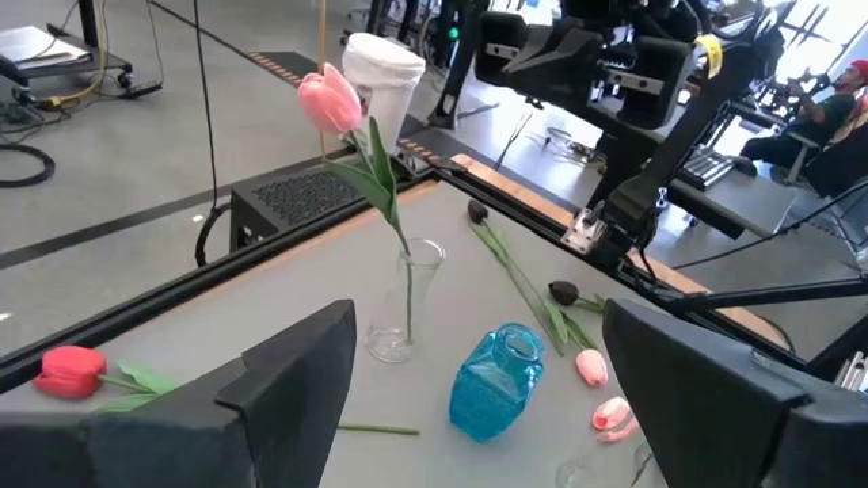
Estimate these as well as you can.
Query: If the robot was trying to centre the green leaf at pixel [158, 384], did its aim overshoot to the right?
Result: Yes.
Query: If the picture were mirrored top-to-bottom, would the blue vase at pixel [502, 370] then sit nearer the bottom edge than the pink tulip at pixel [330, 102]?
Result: No.
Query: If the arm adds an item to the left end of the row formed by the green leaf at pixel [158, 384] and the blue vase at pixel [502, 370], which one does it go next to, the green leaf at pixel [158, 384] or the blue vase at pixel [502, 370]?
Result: The green leaf.
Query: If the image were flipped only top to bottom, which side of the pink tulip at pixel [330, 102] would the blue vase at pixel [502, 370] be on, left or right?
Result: Right.
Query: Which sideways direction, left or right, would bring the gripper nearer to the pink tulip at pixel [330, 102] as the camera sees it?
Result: Left.
